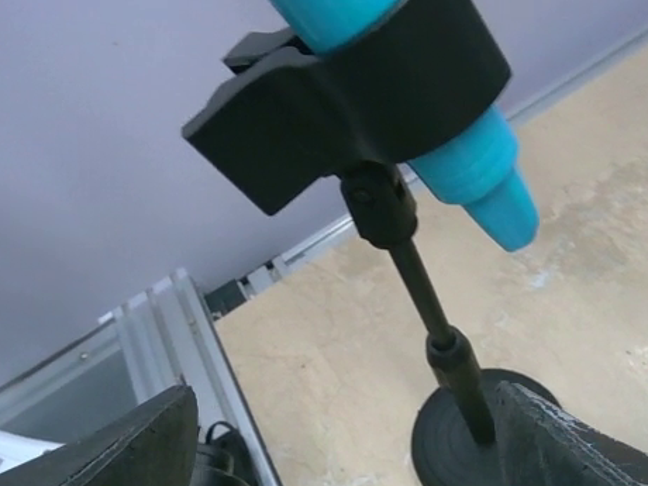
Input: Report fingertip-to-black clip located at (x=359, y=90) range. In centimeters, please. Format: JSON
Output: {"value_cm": 9.0}
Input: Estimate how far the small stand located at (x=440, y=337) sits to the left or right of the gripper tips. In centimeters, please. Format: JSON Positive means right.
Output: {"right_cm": 4.7}
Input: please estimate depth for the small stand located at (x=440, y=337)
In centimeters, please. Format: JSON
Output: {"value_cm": 30.1}
